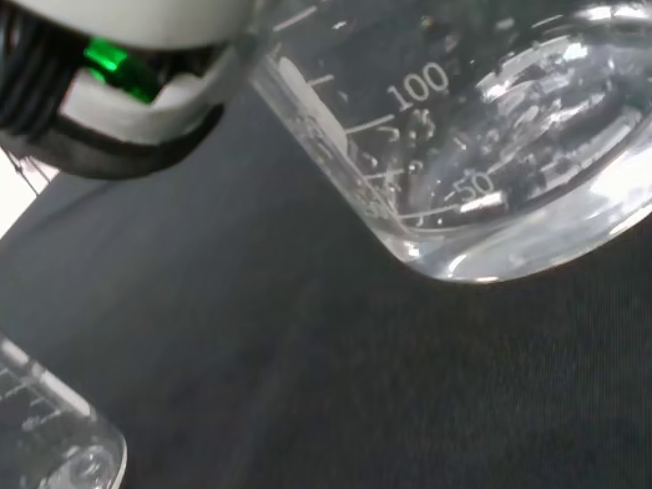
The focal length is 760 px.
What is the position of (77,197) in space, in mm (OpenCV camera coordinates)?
(-200, -38, 617)

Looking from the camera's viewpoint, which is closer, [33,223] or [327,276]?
[327,276]

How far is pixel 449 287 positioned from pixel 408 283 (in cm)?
1.7

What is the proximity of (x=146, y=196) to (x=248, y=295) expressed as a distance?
22.1cm

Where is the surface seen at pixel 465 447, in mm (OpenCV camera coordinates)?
(32, 47, 176)

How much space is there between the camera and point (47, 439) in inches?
9.84

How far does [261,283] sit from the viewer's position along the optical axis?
0.302 meters

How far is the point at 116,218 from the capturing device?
50.1cm

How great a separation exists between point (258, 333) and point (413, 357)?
0.261ft

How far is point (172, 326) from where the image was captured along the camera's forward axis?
0.325 m

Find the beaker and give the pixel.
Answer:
[515, 122]

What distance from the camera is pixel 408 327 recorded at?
222mm

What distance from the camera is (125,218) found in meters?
0.489

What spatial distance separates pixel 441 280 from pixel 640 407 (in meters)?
0.082

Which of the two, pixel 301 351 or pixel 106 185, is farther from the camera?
pixel 106 185

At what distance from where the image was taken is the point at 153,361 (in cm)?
31.0

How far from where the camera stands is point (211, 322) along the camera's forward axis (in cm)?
30.4

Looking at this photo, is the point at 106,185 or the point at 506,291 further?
the point at 106,185
